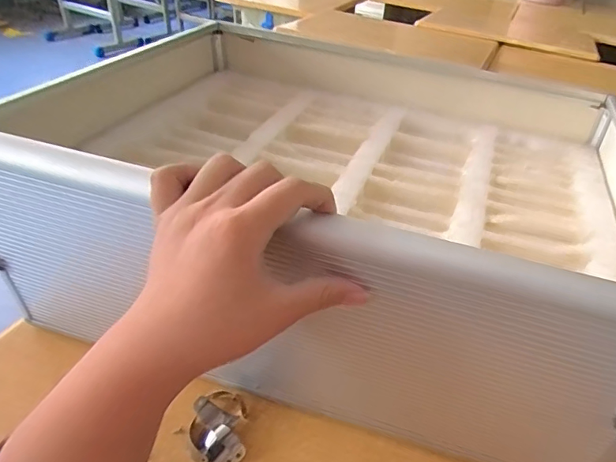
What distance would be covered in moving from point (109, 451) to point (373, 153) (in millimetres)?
365

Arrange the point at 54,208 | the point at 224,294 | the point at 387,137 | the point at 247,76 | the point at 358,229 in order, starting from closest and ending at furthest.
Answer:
the point at 224,294, the point at 358,229, the point at 54,208, the point at 387,137, the point at 247,76

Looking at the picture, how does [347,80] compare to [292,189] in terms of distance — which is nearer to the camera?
[292,189]

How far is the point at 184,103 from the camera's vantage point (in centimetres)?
56.9

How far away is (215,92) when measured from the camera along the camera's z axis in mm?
598

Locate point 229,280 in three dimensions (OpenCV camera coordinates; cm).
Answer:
(-3.8, 2.5, 23.8)

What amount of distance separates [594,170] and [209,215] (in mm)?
430

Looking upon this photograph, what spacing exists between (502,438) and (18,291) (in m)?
0.425

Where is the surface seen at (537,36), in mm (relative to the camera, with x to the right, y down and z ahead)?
(938, -792, 1814)

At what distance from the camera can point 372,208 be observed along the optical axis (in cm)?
42.9

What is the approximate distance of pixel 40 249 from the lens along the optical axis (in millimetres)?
438

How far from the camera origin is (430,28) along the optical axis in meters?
1.453

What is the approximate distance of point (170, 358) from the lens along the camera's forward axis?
23.7cm

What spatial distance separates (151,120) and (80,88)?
0.259 ft

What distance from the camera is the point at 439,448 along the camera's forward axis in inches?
14.24

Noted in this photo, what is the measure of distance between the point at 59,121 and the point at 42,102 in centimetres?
2.2

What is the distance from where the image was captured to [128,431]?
0.796 ft

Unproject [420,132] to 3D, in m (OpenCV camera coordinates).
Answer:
(0.137, -0.118, 0.547)

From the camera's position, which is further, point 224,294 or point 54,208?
point 54,208

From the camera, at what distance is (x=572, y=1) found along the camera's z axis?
75.51 inches

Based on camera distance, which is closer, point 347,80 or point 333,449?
point 333,449

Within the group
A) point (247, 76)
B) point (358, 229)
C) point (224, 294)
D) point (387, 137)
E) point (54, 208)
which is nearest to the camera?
point (224, 294)

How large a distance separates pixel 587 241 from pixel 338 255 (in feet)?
0.734
